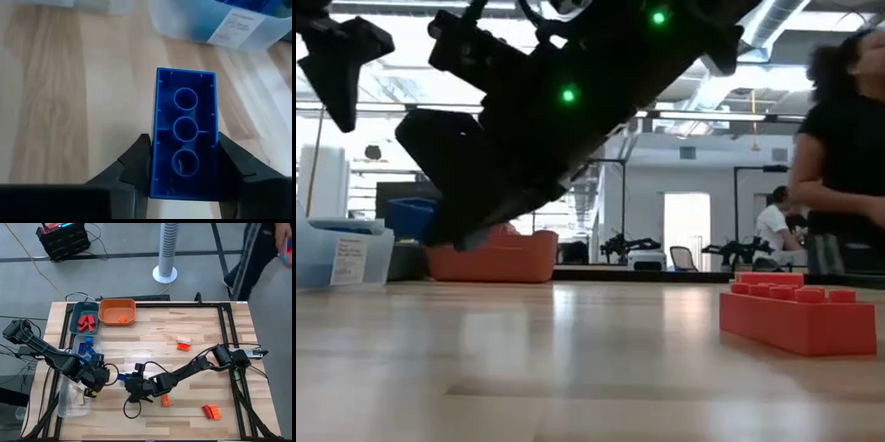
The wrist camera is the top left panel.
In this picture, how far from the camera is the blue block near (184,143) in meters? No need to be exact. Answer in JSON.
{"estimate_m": 0.09}

